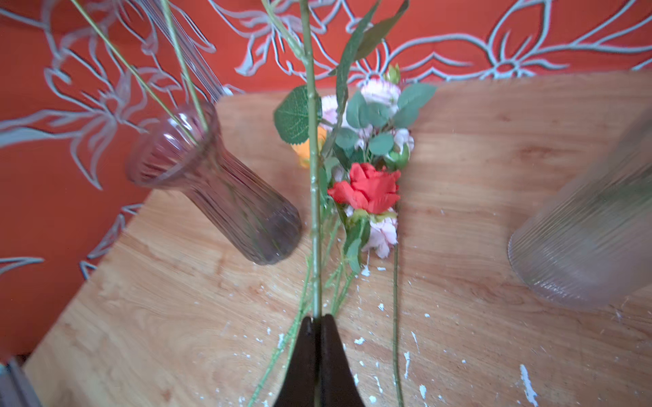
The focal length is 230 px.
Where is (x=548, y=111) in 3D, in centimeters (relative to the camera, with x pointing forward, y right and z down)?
(33.4, 33.8, -11.7)

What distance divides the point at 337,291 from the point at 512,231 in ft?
0.74

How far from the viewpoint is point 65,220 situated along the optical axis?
0.49 m

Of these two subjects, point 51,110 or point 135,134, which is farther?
point 135,134

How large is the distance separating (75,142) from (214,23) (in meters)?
0.40

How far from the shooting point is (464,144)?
1.155 feet

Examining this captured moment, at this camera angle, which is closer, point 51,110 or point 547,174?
point 547,174

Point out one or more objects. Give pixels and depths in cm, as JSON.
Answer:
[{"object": "open red bloom", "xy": [366, 190], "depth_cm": 25.5}]

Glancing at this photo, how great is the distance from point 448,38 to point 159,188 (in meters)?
0.49

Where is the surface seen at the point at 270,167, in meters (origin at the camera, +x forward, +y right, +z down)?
(0.475, -0.101, -0.057)

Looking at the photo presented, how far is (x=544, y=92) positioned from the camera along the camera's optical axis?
351 mm

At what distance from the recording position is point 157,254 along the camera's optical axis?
45.5cm

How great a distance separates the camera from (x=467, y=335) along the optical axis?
0.24 meters

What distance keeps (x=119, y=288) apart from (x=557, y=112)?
0.80m

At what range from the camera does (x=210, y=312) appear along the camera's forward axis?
35.2 centimetres

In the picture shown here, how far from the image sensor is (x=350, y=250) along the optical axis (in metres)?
0.28

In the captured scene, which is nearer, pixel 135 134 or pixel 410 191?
pixel 410 191

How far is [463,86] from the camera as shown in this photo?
1.349 ft
